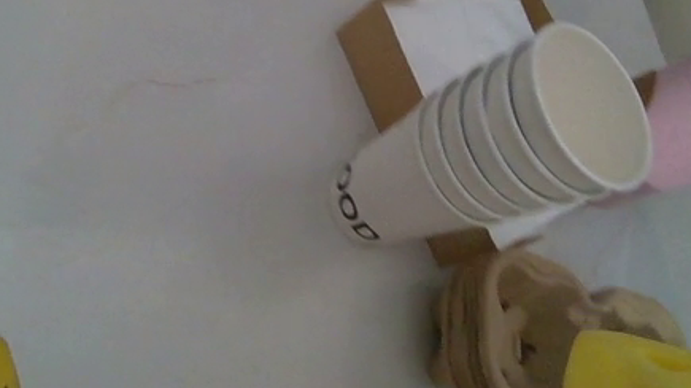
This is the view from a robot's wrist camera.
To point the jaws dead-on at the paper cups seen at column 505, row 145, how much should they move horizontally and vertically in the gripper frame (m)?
0.107 m to the right, 0.065 m down
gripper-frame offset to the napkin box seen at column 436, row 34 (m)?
0.119 m to the right, 0.072 m down, 0.411 m forward
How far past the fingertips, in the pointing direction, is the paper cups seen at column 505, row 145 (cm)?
20.3 cm
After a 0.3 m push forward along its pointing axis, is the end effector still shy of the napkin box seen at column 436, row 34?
yes
